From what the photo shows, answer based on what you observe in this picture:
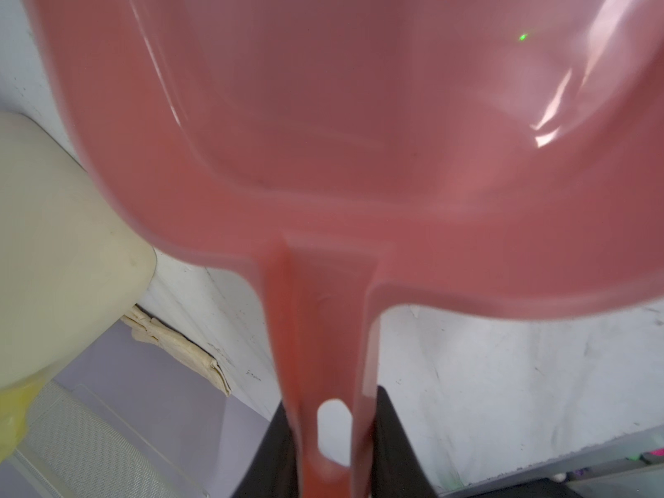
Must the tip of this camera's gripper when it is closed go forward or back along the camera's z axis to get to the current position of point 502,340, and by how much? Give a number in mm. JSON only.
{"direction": "forward", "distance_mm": 28}

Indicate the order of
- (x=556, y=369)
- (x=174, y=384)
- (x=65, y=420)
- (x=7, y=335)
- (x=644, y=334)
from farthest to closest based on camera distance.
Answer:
(x=174, y=384) > (x=65, y=420) > (x=7, y=335) > (x=556, y=369) > (x=644, y=334)

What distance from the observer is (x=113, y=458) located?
0.415 m

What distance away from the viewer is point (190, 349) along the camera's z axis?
0.416 meters

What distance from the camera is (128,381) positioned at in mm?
538

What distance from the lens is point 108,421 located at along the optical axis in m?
0.483

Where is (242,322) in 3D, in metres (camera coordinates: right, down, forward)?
(-0.086, 0.066, 0.271)

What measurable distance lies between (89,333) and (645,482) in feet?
1.258

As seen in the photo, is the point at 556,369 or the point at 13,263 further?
the point at 13,263

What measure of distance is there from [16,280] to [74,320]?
0.044m

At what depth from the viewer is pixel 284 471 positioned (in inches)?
2.53

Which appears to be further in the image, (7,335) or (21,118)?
(21,118)

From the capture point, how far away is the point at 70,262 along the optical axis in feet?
0.724

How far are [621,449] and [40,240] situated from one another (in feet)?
1.224

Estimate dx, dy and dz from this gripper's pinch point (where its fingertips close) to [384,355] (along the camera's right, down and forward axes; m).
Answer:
(0.033, 0.013, 0.084)

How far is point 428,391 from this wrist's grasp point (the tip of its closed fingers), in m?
0.108

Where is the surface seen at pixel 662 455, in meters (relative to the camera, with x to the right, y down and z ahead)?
(0.145, 0.085, 0.121)

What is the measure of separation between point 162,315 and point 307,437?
42.0cm

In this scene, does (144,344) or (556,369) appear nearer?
(556,369)

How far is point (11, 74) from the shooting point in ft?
0.693

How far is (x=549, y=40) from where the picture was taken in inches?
2.51

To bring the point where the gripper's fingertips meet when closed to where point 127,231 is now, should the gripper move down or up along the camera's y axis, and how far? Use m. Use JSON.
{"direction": "up", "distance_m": 0.065}

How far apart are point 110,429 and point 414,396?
0.507m

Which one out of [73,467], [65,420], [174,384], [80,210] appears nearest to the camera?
[80,210]

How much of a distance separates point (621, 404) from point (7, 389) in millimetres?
351

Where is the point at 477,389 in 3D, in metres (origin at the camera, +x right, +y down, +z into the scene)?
(0.079, 0.072, 0.152)

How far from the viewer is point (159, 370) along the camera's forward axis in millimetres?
559
